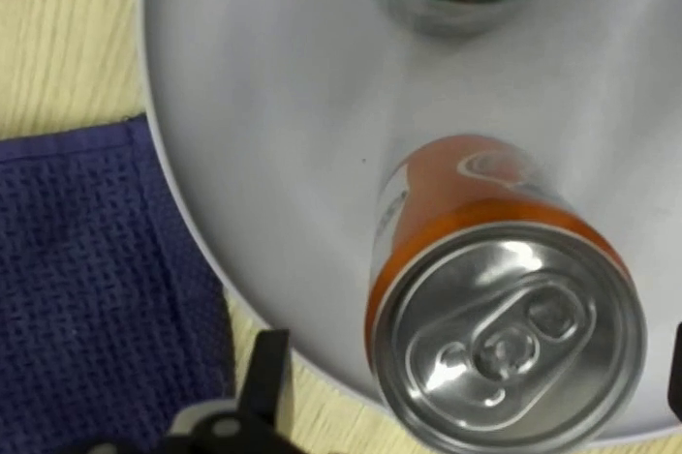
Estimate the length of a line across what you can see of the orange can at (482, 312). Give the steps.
Real size ≈ 5.4 cm
Edge pixels: (386, 403), (582, 219)
Size in pixels = √((582 − 386)² + (403 − 219)²) = 269 px
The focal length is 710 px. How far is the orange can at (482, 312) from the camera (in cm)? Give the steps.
Depth = focal length × real size / size in pixels = 710 × 5.4 / 269 = 14.3 cm
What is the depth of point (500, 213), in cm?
13.8
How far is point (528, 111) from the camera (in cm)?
22.8
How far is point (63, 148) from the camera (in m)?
0.229
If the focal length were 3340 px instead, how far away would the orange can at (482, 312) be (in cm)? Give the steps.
Depth = focal length × real size / size in pixels = 3340 × 5.4 / 269 = 67.0 cm
